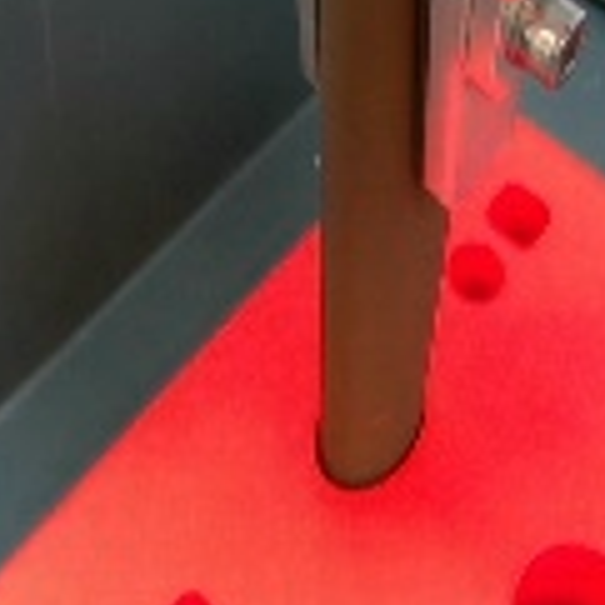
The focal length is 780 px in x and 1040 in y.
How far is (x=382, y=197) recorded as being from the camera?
0.139m

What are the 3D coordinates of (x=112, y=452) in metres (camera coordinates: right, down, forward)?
(-0.051, 0.030, 0.216)

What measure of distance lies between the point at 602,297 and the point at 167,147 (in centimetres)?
16.4

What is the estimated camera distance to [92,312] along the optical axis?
296 millimetres

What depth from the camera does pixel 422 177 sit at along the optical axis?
0.447 ft

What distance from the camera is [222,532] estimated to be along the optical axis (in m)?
0.205

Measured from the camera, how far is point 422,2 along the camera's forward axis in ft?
0.370

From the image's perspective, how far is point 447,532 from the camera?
0.204 m

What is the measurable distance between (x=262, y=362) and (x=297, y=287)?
23 mm

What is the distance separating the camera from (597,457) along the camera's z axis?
21.2 cm

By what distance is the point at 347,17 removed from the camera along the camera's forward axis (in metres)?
0.115

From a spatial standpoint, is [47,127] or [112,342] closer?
[47,127]

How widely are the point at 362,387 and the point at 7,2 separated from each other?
0.149 m

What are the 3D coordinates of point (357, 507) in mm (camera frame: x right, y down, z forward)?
(15, 40, 207)

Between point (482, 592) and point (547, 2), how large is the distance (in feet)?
0.411

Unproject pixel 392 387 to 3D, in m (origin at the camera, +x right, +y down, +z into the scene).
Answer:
(0.021, 0.015, 0.181)

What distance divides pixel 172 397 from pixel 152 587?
0.136ft

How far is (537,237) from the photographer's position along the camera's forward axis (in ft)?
0.856

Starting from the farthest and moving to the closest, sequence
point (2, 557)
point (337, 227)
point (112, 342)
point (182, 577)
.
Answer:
point (112, 342)
point (2, 557)
point (182, 577)
point (337, 227)

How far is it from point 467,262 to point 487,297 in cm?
1.1

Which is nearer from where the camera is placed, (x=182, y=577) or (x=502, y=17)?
(x=502, y=17)

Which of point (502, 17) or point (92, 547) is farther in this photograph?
point (92, 547)

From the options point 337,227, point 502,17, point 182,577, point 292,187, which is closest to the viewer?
point 502,17
